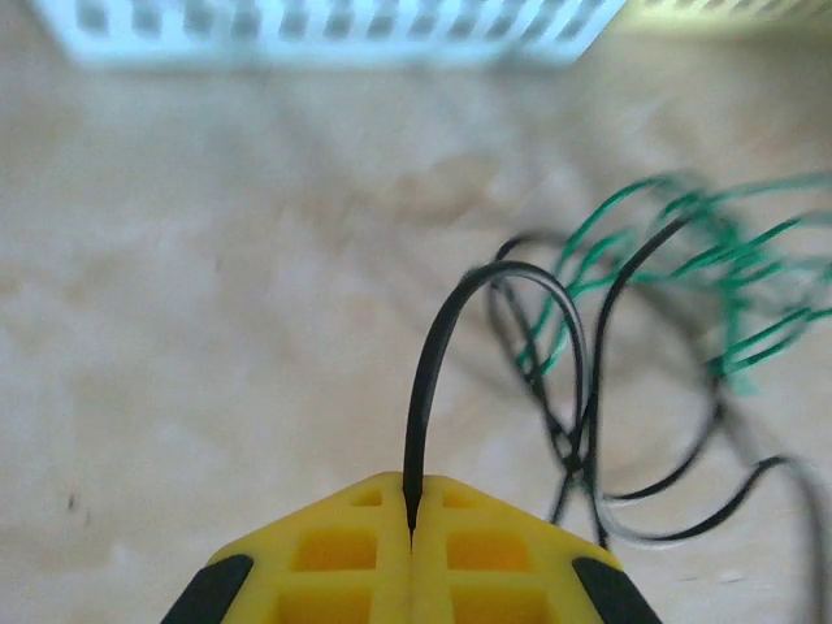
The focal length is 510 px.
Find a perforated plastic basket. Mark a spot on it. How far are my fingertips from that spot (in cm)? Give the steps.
Where the fingertips would meet: pixel (411, 503), depth: about 9.4 cm
Perforated plastic basket: pixel (143, 33), depth: about 15.8 cm
Ahead = object depth - fingertip depth = 15.8 - 9.4 = 6.4 cm
Right of the fingertips: about -8.3 cm
Down from the fingertips: about -12.3 cm
Straight-line distance = sqrt(ahead^2 + right^2 + down^2) = sqrt(6.4^2 + (-8.3)^2 + (-12.3)^2) = 16.2 cm
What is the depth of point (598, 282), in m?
0.193
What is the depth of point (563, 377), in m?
0.181
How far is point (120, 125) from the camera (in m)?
0.168
